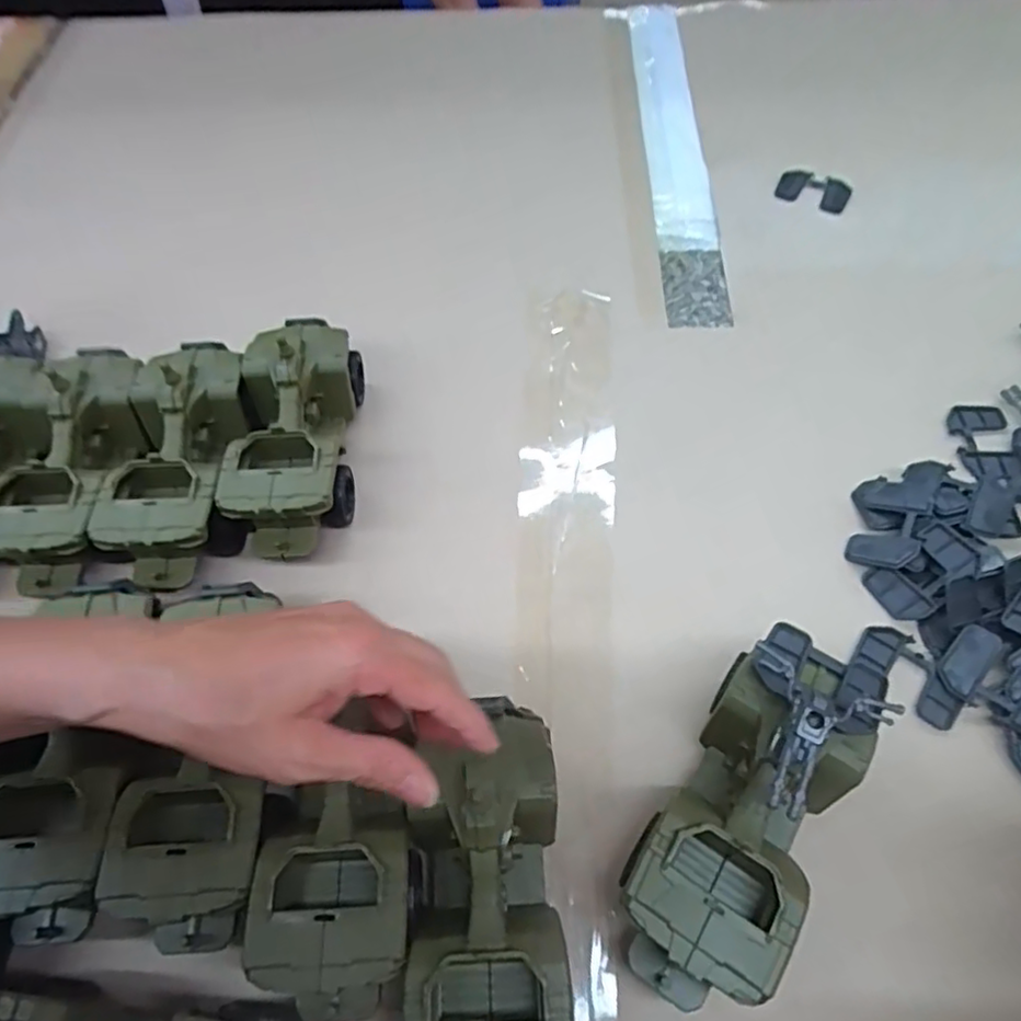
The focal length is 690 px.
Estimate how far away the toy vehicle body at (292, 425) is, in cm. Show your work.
Edges: (303, 318), (282, 560)
Physical span: about 18.5 cm
Span in pixels = sqrt((303 - 282)^2 + (560 - 318)^2) = 243 px
Depth = focal length * physical span / span in pixels = 690 * 18.5 / 243 = 52.5 cm
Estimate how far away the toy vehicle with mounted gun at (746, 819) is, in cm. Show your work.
Edges: (870, 627), (700, 1006)
Physical span: about 22.8 cm
Span in pixels = sqrt((870 - 700)^2 + (1006 - 627)^2) = 415 px
Depth = focal length * physical span / span in pixels = 690 * 22.8 / 415 = 37.9 cm
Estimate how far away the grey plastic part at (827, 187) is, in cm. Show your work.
Edges: (778, 180), (849, 201)
Physical span: about 7.5 cm
Span in pixels = sqrt((849 - 778)^2 + (201 - 180)^2) = 74 px
Depth = focal length * physical span / span in pixels = 690 * 7.5 / 74 = 69.9 cm
